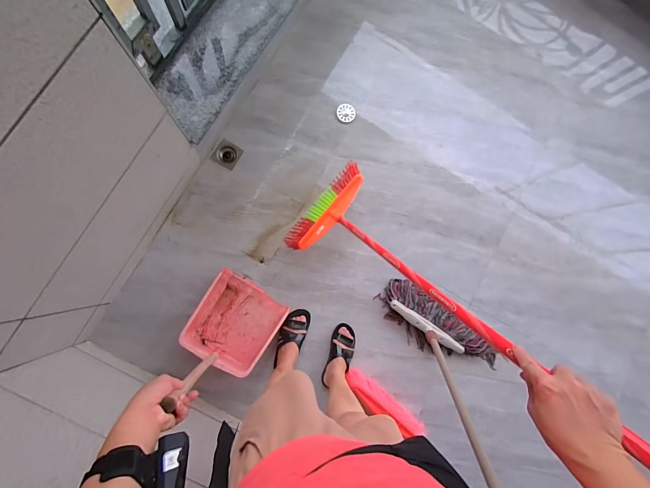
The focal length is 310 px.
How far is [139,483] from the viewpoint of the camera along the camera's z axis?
0.343 meters

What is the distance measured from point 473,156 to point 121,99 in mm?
1277

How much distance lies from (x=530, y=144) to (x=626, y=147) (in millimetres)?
512

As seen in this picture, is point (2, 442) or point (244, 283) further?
point (244, 283)

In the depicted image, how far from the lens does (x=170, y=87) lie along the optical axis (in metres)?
0.998

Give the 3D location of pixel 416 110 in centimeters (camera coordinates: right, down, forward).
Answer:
(39.4, -57.5, 132.8)

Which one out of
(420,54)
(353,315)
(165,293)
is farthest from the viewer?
(420,54)

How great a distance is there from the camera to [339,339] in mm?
1162

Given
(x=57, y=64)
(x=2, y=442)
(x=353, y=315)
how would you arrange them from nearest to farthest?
(x=57, y=64) < (x=2, y=442) < (x=353, y=315)

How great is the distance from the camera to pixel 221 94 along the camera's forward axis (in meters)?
1.025

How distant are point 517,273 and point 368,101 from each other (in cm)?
98.1

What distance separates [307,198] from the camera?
1229 millimetres

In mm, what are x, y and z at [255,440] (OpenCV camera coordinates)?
(-98, 278, 439)

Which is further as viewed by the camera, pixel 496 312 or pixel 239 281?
pixel 496 312

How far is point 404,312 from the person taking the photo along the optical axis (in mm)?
1193

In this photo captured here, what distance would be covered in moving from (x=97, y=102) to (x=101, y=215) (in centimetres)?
31.3

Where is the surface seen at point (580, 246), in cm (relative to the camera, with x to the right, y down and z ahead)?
(122.0, 1.2, 147.3)

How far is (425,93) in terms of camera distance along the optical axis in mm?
1330

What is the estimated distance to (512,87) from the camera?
1377 millimetres

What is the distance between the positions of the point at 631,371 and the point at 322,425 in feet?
5.487

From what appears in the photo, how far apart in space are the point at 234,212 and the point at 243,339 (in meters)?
0.476

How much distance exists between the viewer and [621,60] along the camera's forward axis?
1.779 metres

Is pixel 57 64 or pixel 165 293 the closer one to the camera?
pixel 57 64
